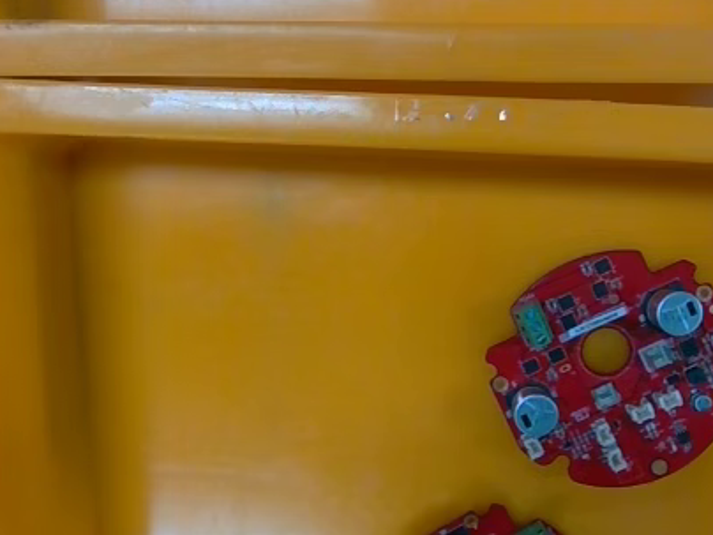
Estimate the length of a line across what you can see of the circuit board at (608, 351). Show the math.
True size ≈ 9.0 cm
Opposite edges: (565, 265), (669, 473)
Apparent size = √((669 − 565)² + (473 − 265)²) = 233 px
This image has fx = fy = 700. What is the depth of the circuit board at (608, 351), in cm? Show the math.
Distance from the camera = focal length × true size / apparent size = 700 × 9.0 / 233 = 27.0 cm
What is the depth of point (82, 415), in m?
0.285
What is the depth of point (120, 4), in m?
0.252
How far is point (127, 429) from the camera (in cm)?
29.0
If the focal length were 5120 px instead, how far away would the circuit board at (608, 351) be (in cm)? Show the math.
Distance from the camera = focal length × true size / apparent size = 5120 × 9.0 / 233 = 197.8 cm
